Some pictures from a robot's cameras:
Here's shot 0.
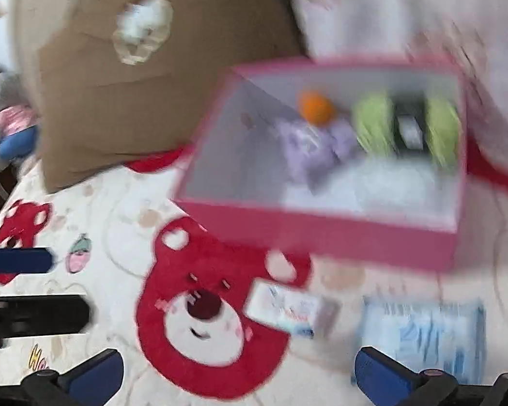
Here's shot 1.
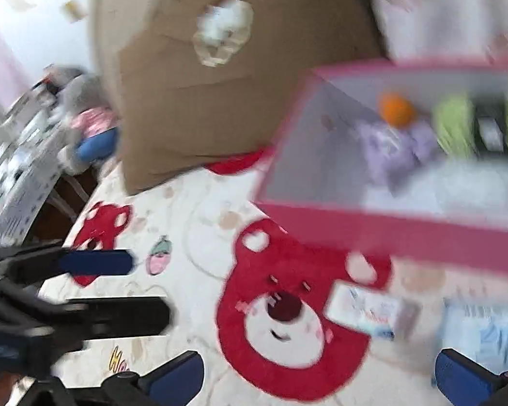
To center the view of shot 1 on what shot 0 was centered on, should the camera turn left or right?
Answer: Right.
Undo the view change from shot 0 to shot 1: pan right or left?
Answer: Right.
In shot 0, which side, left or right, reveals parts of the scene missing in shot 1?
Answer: Right.
